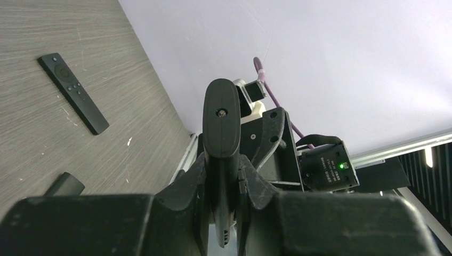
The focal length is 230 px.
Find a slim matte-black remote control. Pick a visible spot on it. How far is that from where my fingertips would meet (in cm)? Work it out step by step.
Where the fingertips would meet: at (221, 157), depth ≈ 14.9 cm
Slim matte-black remote control: at (52, 63), depth ≈ 37.2 cm
Forward = object depth - fingertip depth = 37.2 - 14.9 = 22.3 cm
Right of the fingertips ≈ -28.1 cm
Down from the fingertips ≈ -12.4 cm
Straight-line distance = sqrt(forward^2 + right^2 + down^2) = sqrt(22.3^2 + (-28.1)^2 + (-12.4)^2) = 38.0 cm
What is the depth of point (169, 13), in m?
0.672
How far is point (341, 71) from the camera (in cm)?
70.9
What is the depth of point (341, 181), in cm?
26.1
